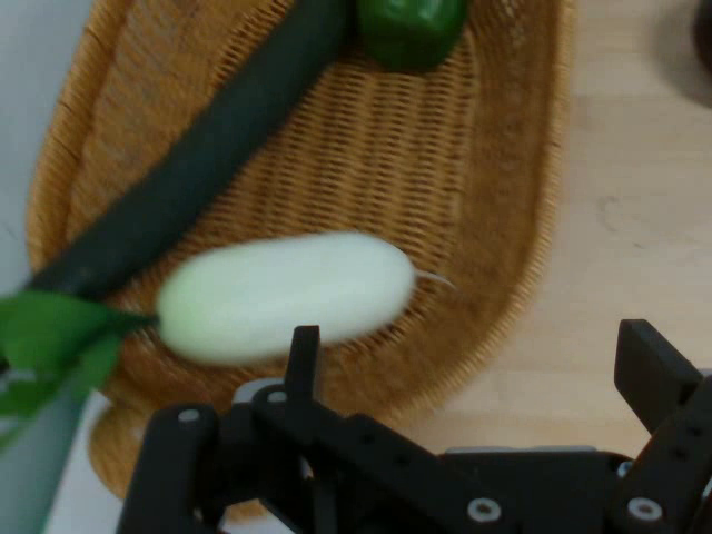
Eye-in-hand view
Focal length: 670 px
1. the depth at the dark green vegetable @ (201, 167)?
361 millimeters
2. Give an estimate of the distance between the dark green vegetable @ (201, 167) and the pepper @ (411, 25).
143 millimeters
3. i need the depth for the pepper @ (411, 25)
383 millimeters
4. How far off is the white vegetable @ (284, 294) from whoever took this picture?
325 millimeters
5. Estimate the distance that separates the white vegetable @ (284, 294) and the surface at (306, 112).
154 millimeters
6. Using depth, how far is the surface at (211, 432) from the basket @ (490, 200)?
291 millimeters
